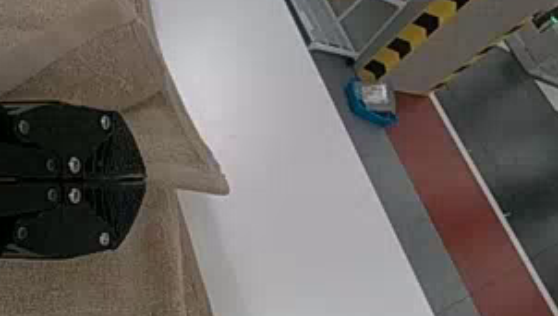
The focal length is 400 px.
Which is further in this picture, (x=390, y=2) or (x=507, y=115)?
(x=507, y=115)

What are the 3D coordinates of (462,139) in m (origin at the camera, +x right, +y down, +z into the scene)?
(1.412, -0.139, 3.083)

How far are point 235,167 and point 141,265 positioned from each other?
0.153 meters

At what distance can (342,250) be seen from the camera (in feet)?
1.388

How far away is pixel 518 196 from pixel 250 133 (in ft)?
11.090

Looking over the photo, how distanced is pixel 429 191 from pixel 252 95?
6.952 feet

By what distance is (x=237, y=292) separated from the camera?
32.9cm

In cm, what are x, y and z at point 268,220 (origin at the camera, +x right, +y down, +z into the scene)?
(-1.0, 6.1, 38.7)

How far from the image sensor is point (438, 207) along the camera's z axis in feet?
7.599

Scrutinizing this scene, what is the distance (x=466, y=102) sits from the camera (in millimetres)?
3584

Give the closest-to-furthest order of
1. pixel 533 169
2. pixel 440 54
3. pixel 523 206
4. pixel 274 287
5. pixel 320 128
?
pixel 274 287 < pixel 320 128 < pixel 440 54 < pixel 523 206 < pixel 533 169

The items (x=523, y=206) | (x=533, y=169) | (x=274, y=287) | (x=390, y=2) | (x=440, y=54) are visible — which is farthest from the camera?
(x=533, y=169)

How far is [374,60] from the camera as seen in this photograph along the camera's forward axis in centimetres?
241.0

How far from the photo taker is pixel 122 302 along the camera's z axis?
253 mm

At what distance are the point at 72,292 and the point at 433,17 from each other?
7.511 feet

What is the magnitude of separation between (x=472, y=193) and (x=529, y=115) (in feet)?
8.819

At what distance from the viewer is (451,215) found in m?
2.373

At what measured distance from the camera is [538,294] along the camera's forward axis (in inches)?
99.12

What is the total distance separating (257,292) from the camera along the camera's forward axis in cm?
33.9

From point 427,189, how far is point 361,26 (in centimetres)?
105.7

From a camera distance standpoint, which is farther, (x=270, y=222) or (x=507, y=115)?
(x=507, y=115)

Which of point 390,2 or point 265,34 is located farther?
point 390,2

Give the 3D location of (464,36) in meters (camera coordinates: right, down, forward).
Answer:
(1.106, -0.725, 2.416)
